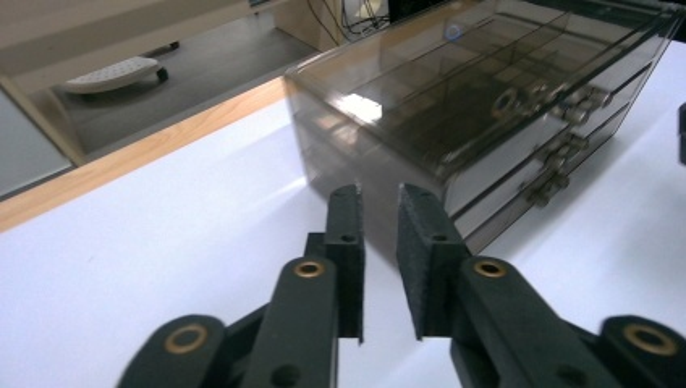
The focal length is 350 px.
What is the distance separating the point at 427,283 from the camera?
0.079 meters

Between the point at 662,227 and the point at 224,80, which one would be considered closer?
the point at 662,227

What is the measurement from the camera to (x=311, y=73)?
231mm

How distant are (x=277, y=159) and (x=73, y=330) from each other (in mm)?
190

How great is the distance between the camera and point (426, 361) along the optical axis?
195mm

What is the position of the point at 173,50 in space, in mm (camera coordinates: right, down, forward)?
(-918, -776, 1889)

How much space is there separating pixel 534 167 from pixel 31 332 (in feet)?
1.099

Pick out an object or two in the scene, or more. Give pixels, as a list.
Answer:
- box (486, 105)

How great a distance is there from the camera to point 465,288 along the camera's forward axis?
0.226 ft

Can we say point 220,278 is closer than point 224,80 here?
Yes

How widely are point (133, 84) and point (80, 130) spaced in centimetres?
34.8

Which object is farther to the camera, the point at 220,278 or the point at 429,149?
the point at 220,278

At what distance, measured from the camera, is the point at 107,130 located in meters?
1.443

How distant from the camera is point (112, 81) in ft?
4.987

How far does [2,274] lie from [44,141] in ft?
3.804

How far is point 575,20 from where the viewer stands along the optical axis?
274mm

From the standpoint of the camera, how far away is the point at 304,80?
0.684 ft

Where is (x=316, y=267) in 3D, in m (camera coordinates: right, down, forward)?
(-0.006, 0.015, 0.071)
